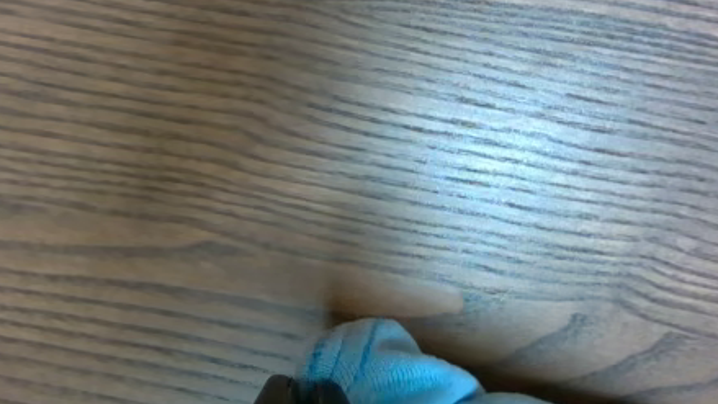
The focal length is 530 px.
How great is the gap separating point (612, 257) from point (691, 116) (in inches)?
1.90

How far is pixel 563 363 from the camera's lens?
17.9 cm

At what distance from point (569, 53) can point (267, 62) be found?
0.092m

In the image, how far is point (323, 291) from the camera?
17.3 centimetres

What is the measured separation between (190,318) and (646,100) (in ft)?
0.523

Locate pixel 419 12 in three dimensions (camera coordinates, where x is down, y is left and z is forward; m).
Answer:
(-0.057, -0.018, 0.165)

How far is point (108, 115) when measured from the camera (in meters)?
0.163

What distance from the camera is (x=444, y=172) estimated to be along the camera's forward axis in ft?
0.558

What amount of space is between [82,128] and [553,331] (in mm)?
166

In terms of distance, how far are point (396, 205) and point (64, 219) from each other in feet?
0.358

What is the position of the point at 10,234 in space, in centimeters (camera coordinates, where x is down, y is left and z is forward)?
(1.1, 11.7, 16.6)

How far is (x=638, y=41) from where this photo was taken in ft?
0.551

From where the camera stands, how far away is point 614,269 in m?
0.176

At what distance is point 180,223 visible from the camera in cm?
16.8

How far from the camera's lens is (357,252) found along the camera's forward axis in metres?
0.172

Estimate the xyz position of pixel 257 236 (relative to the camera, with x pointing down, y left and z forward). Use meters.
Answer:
(0.011, 0.033, 0.170)

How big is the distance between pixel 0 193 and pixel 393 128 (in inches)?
5.14

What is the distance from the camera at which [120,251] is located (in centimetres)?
16.9
